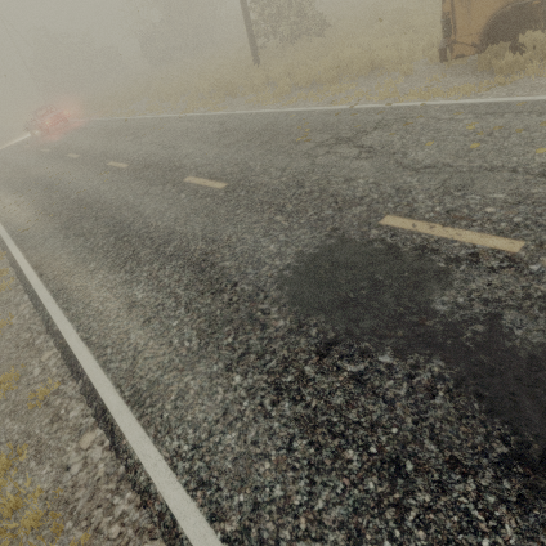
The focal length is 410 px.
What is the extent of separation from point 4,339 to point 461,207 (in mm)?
6990

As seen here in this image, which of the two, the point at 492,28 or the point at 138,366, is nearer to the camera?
the point at 138,366

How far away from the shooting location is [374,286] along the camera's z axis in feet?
14.1

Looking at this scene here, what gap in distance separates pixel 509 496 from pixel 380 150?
5.20 meters

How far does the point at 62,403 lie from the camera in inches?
190

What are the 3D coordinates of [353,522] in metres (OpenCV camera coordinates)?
(0.49, 1.58, 2.83)

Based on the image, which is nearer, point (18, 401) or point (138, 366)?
point (138, 366)

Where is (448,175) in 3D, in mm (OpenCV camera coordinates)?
(2223, -1269, 5426)

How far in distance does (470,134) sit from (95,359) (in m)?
6.04

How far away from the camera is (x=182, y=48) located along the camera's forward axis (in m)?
30.9

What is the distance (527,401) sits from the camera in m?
3.02

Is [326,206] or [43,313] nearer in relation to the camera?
[326,206]

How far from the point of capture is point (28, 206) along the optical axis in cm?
1171

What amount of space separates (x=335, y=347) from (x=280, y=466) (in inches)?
44.9

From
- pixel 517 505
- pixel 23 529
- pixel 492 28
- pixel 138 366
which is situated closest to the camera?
pixel 517 505

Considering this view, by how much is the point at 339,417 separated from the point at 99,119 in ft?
74.6

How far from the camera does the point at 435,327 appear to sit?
3.70m

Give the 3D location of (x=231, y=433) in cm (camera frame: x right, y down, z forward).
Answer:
(-38, 135, 361)

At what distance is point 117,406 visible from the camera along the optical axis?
432cm

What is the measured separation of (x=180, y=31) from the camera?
30150mm

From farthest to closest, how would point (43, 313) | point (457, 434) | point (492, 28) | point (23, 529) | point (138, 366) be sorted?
1. point (492, 28)
2. point (43, 313)
3. point (138, 366)
4. point (23, 529)
5. point (457, 434)

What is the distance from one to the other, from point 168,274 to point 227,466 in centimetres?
313

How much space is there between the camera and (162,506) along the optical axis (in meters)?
3.37
